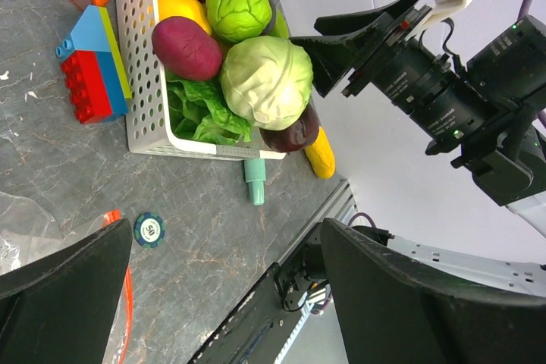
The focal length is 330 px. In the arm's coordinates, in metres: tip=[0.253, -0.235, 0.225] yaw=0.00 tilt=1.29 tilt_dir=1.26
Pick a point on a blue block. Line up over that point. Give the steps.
Blue block: at (105, 57)
Where the gripper would land: (51, 250)
Gap right in the picture ~ 0.013 m
Gap up in the picture ~ 0.189 m
Picture right, in the arm's axes = (cos(yaw), sin(yaw)) = (cos(0.00), sin(0.00)) = (1.000, 0.000)
Picture up, in the arm's axes = (-sin(yaw), cos(yaw)) = (0.000, 1.000)
Move = gap right * picture right + gap up * picture up = 0.013 * (1.000, 0.000) + 0.189 * (0.000, 1.000) = (0.013, 0.189) m
Target = tip + move = (0.253, -0.235) + (0.013, 0.189) = (0.266, -0.046) m
Distance to move = sqrt(0.013**2 + 0.189**2) = 0.189 m
Lined up before the move (within 0.02 m)? 0.189 >= 0.02, so no
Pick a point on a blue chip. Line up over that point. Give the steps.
Blue chip: at (149, 230)
Where the gripper would land: (51, 250)
Gap right in the picture ~ 0.100 m
Gap up in the picture ~ 0.027 m
Picture right, in the arm's axes = (cos(yaw), sin(yaw)) = (cos(0.00), sin(0.00)) = (1.000, 0.000)
Picture up, in the arm's axes = (-sin(yaw), cos(yaw)) = (0.000, 1.000)
Move = gap right * picture right + gap up * picture up = 0.100 * (1.000, 0.000) + 0.027 * (0.000, 1.000) = (0.100, 0.027) m
Target = tip + move = (0.253, -0.235) + (0.100, 0.027) = (0.353, -0.208) m
Distance to move = sqrt(0.100**2 + 0.027**2) = 0.104 m
Lined up before the move (within 0.02 m)? 0.104 >= 0.02, so no
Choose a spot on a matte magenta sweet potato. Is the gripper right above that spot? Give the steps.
Matte magenta sweet potato: at (187, 49)
Where the gripper would land: (51, 250)
Gap right in the picture ~ 0.045 m
Gap up in the picture ~ 0.166 m
Picture right, in the arm's axes = (cos(yaw), sin(yaw)) = (cos(0.00), sin(0.00)) = (1.000, 0.000)
Picture up, in the arm's axes = (-sin(yaw), cos(yaw)) = (0.000, 1.000)
Move = gap right * picture right + gap up * picture up = 0.045 * (1.000, 0.000) + 0.166 * (0.000, 1.000) = (0.045, 0.166) m
Target = tip + move = (0.253, -0.235) + (0.045, 0.166) = (0.298, -0.069) m
Distance to move = sqrt(0.045**2 + 0.166**2) = 0.172 m
Lined up (within 0.02 m)? 0.172 >= 0.02, so no
